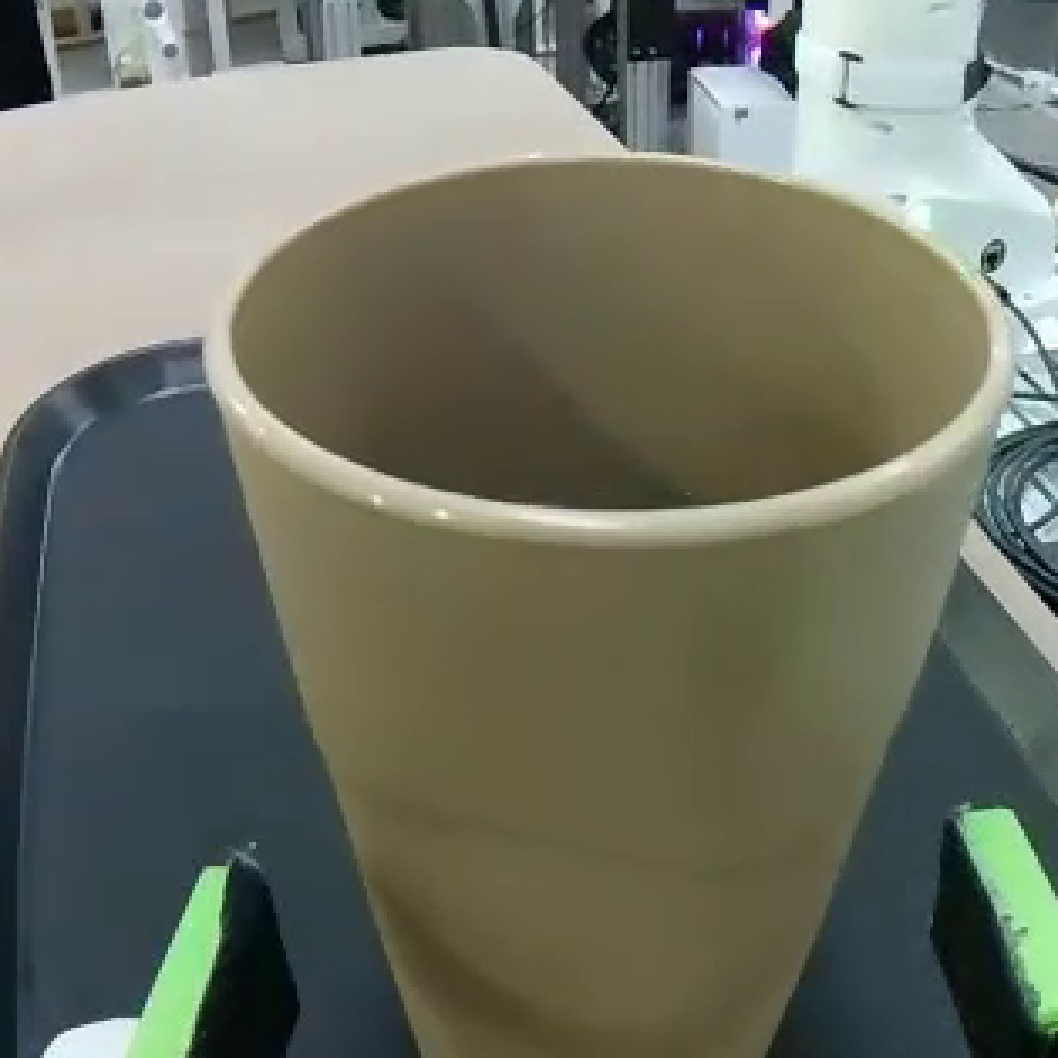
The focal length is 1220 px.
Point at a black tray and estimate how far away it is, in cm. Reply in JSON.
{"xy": [136, 746], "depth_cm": 28.9}
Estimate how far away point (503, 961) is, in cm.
14.5
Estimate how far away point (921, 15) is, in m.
0.630
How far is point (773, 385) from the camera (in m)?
0.166
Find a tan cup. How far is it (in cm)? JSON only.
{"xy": [608, 443], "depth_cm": 18.2}
